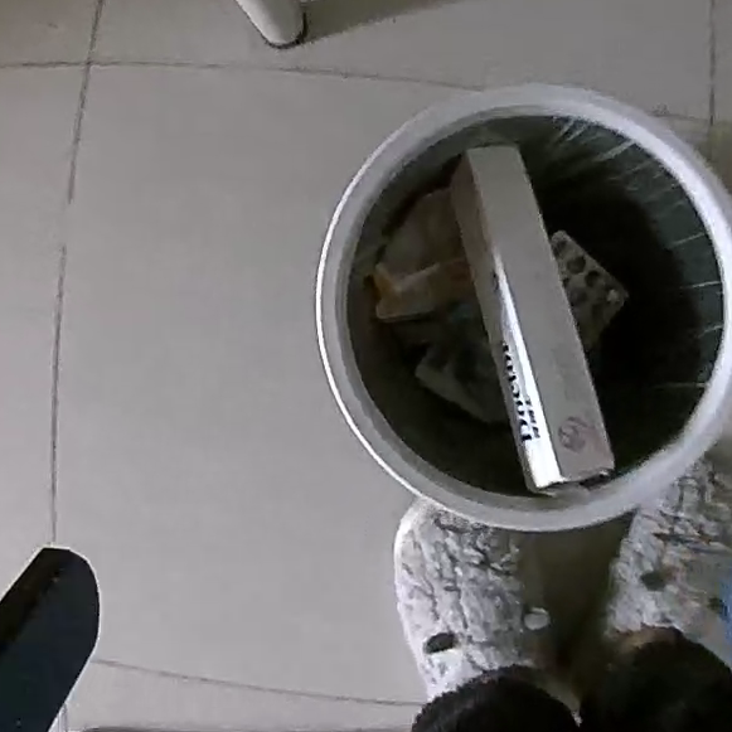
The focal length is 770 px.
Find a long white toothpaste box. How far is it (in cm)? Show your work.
Position in the image: (531, 329)
Opposite edges: (485, 326), (568, 303)
Apparent span = sqrt((568 - 485)**2 + (326 - 303)**2) = 86 px
Physical span ~ 4.9 cm
Depth = focal length * physical span / apparent span = 770 * 4.9 / 86 = 43.9 cm
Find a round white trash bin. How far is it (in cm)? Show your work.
Position in the image: (623, 180)
Opposite edges: (469, 516), (601, 96)
Apparent span = sqrt((601 - 469)**2 + (516 - 96)**2) = 440 px
Physical span ~ 24.0 cm
Depth = focal length * physical span / apparent span = 770 * 24.0 / 440 = 42.0 cm
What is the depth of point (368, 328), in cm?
45.7
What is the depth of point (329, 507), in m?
0.675
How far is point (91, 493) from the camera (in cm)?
66.9
